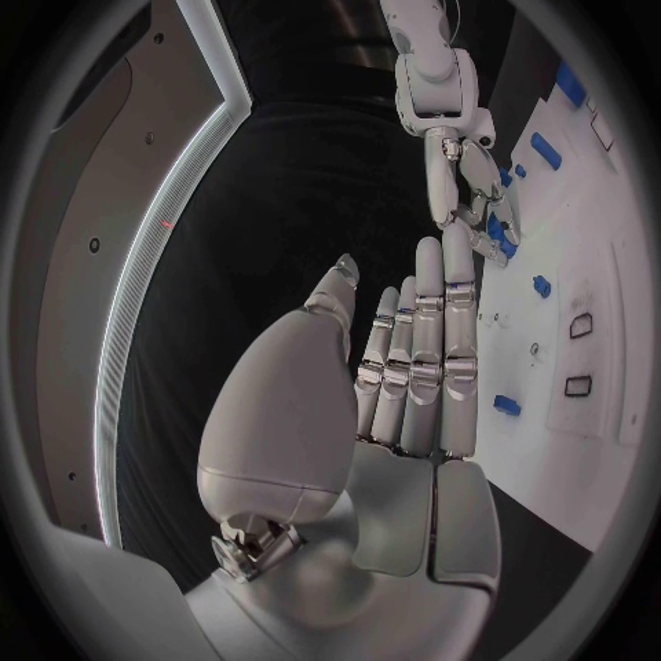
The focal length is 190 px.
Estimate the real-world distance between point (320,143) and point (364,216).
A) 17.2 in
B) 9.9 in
A)
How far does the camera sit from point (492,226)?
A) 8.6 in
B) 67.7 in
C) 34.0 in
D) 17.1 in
A)
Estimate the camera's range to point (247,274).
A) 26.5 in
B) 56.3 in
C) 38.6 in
A)
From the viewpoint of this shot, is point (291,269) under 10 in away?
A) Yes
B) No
B)
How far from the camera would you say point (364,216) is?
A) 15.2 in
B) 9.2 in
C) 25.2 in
C)
